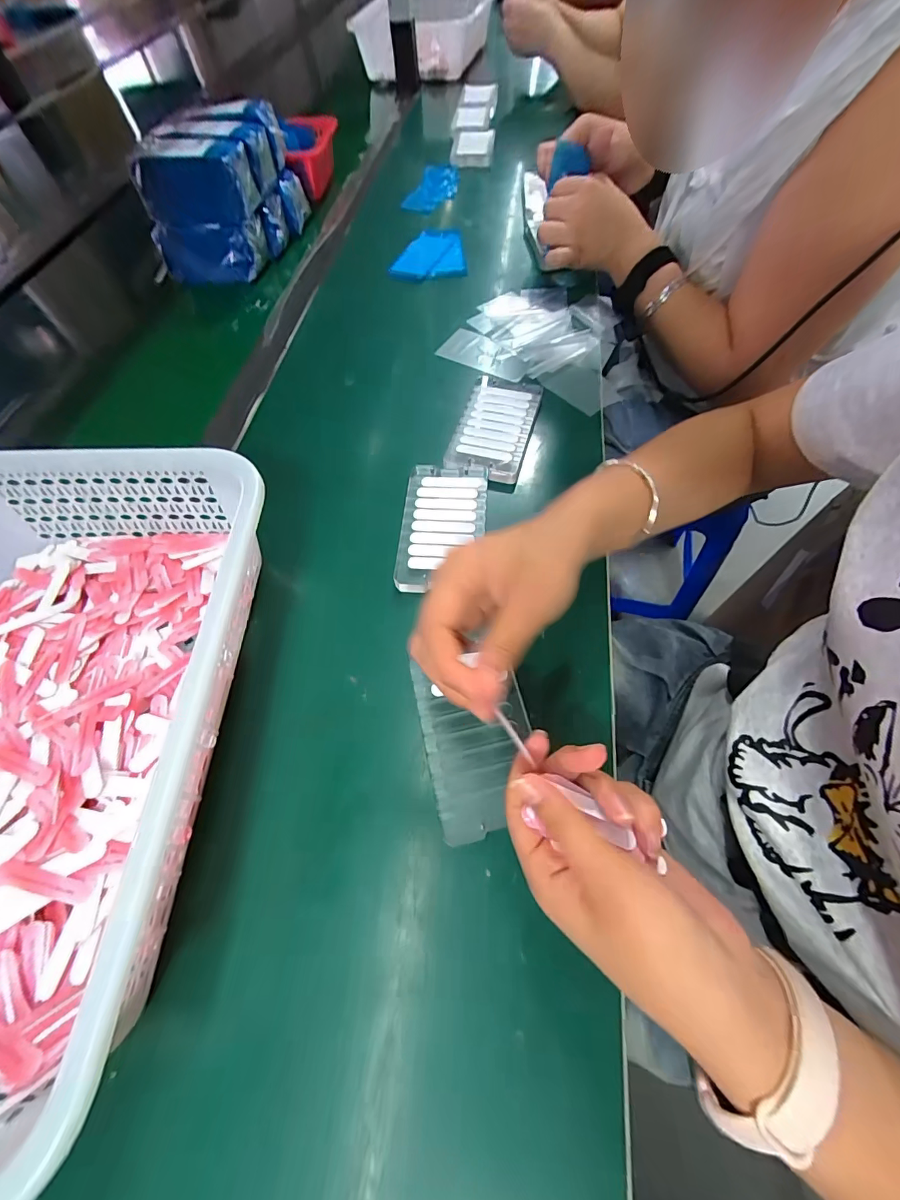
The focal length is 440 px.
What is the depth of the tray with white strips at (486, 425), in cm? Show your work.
Edges: (526, 384), (493, 483)
Real size ≈ 9.9 cm
Size in the image = √((526 - 493)² + (483 - 384)²) = 104 px
Distance from the camera = focal length × real size / size in the image = 440 × 9.9 / 104 = 41.9 cm
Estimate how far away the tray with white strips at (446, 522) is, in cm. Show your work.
Edges: (441, 468), (422, 594)
Real size ≈ 10.5 cm
Size in the image = √((441 - 422)² + (594 - 468)²) = 127 px
Distance from the camera = focal length × real size / size in the image = 440 × 10.5 / 127 = 36.4 cm
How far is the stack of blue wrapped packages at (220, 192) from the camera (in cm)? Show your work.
Edges: (189, 109), (253, 281)
Real size ≈ 24.1 cm
Size in the image = √((253 - 189)² + (281 - 109)²) = 184 px
Distance from the camera = focal length × real size / size in the image = 440 × 24.1 / 184 = 57.6 cm
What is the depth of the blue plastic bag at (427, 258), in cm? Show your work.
Edges: (389, 269), (465, 261)
Real size ≈ 10.2 cm
Size in the image = √((465 - 389)² + (269 - 261)²) = 76 px
Distance from the camera = focal length × real size / size in the image = 440 × 10.2 / 76 = 59.1 cm
